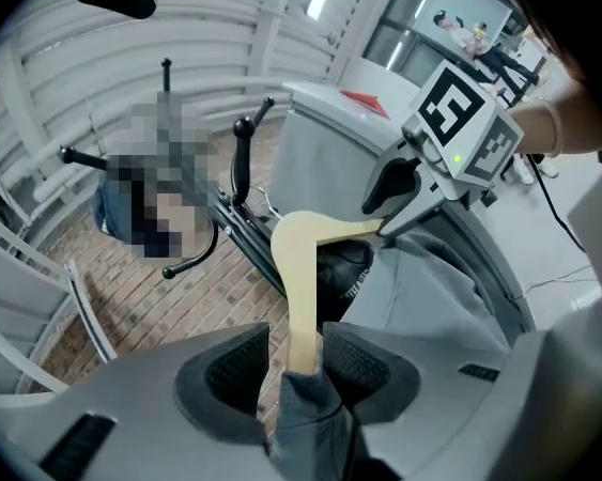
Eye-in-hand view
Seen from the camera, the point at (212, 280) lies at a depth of 614 mm.
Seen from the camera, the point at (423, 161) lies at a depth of 136 mm.
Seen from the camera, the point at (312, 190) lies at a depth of 460 mm.
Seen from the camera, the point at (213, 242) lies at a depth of 216 mm.
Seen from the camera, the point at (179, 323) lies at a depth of 484 mm.
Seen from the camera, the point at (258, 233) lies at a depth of 214 mm.
